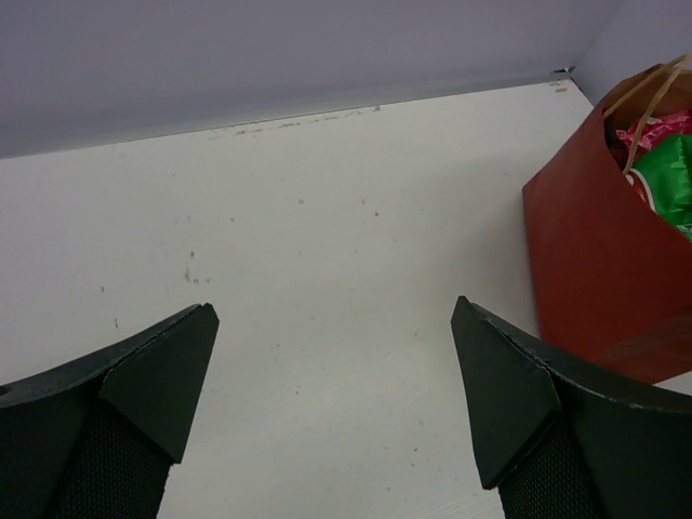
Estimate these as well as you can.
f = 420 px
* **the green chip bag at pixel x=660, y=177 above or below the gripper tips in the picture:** Above.
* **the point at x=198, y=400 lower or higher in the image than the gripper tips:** Lower.
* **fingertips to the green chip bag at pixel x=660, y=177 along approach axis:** 26 cm.
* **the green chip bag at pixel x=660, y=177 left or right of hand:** Right.
